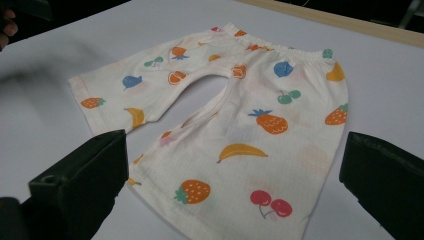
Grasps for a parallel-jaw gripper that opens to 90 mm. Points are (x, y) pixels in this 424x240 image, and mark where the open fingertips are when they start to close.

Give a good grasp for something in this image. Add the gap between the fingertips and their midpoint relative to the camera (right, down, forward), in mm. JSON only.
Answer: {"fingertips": [[324, 85], [352, 85]], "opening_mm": 31, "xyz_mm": [148, -40, 252]}

